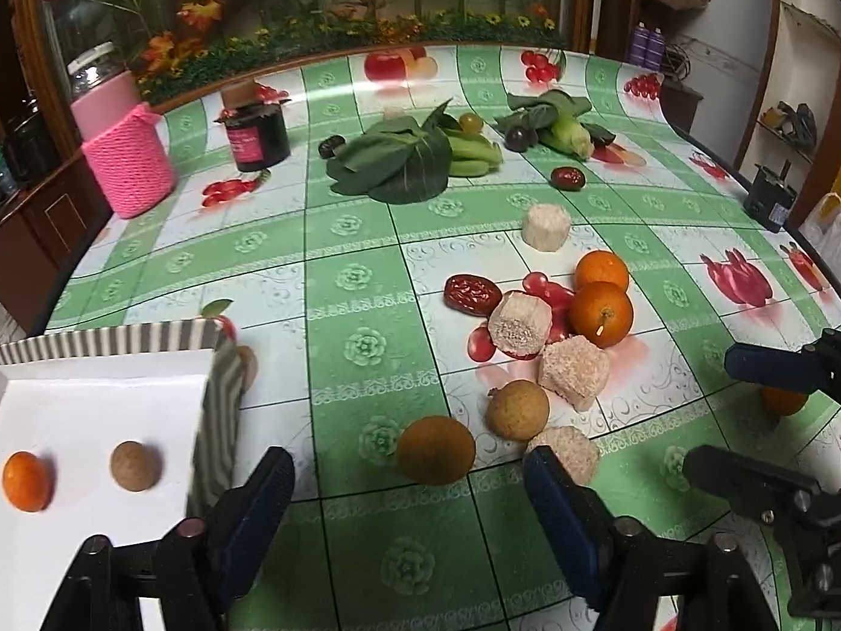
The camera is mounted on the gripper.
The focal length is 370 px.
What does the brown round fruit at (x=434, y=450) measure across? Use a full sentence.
Measured across, the brown round fruit at (x=434, y=450) comes to 27 mm.
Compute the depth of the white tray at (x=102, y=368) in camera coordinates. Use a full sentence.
The estimated depth of the white tray at (x=102, y=368) from the camera is 156 mm.
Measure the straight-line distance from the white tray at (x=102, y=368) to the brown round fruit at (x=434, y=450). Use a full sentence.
The estimated distance from the brown round fruit at (x=434, y=450) to the white tray at (x=102, y=368) is 184 mm.
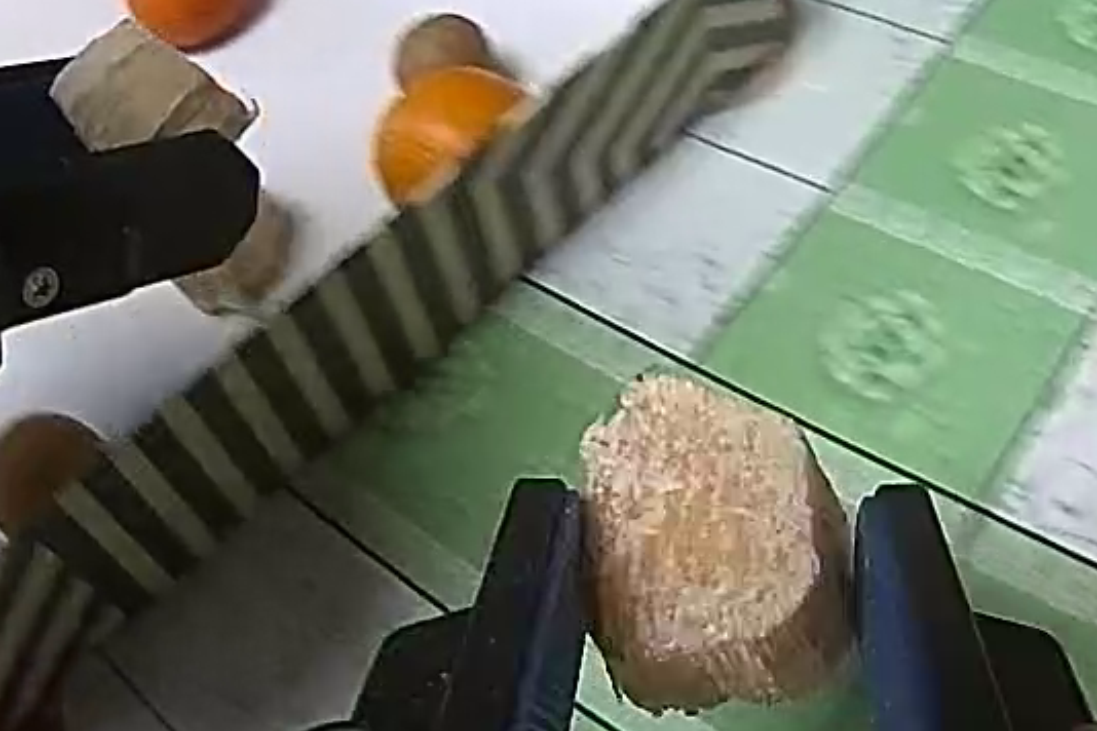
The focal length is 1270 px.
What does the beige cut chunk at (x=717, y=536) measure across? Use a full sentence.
Measured across, the beige cut chunk at (x=717, y=536) comes to 24 mm.
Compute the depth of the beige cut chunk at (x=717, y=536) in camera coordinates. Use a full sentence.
The estimated depth of the beige cut chunk at (x=717, y=536) from the camera is 112 mm.
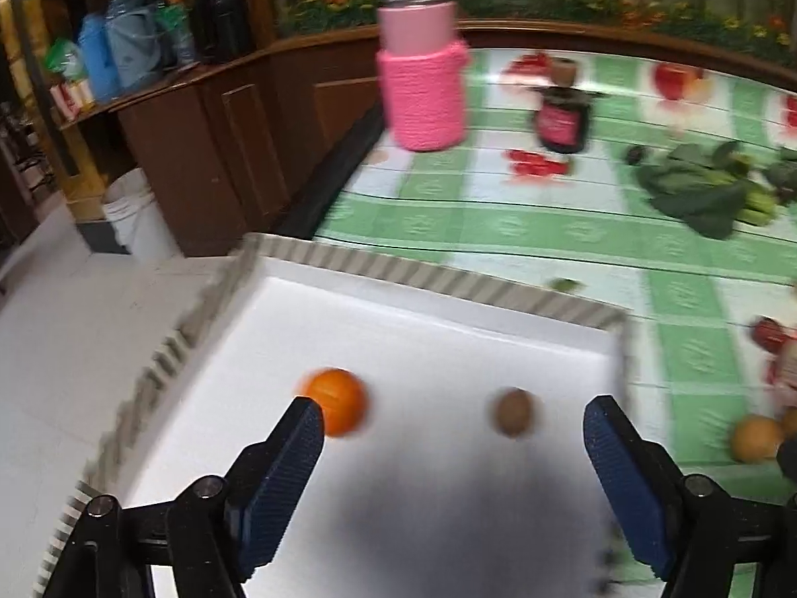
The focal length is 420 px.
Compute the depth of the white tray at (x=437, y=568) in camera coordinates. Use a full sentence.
The estimated depth of the white tray at (x=437, y=568) from the camera is 143 mm.
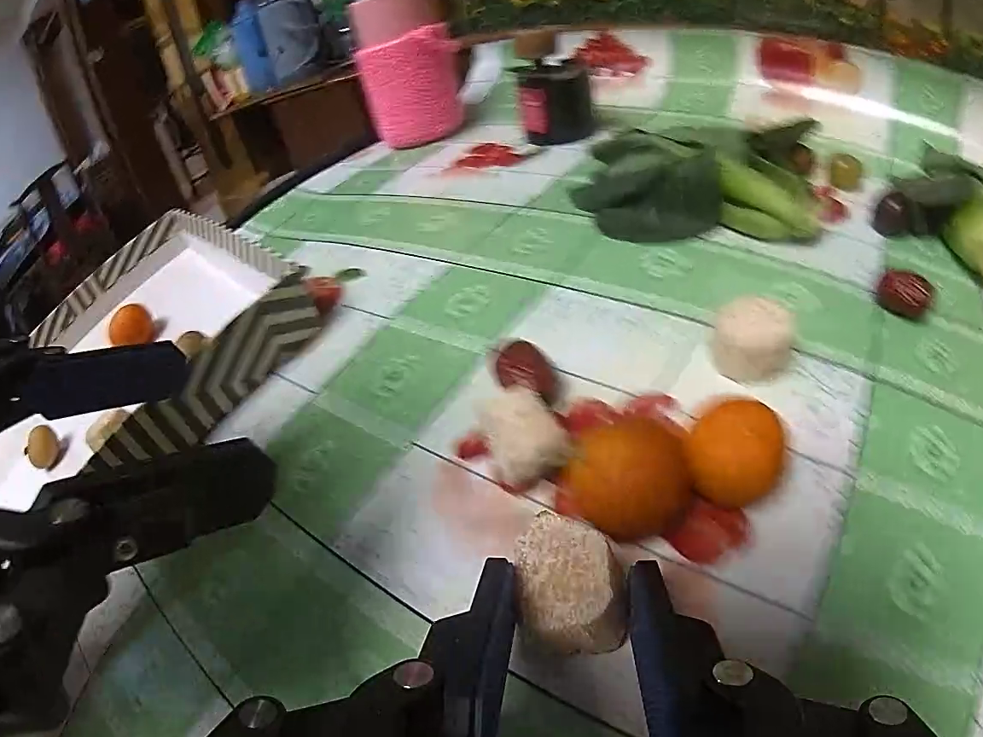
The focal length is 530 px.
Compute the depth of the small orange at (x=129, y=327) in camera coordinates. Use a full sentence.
The estimated depth of the small orange at (x=129, y=327) from the camera is 219 mm.
